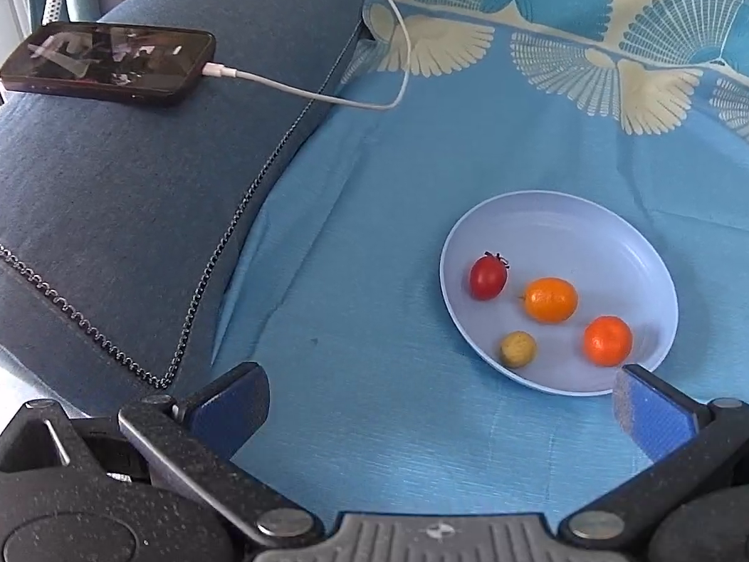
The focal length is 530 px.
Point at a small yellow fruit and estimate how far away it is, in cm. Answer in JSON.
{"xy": [518, 349], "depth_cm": 35.6}
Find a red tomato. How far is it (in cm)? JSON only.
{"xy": [488, 276], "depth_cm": 39.1}
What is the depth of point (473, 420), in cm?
33.9
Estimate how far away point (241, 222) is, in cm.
38.9
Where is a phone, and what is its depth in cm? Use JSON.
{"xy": [109, 62], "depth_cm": 28.2}
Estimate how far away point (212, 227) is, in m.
0.344
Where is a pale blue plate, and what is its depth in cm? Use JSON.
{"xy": [638, 256], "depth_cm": 43.5}
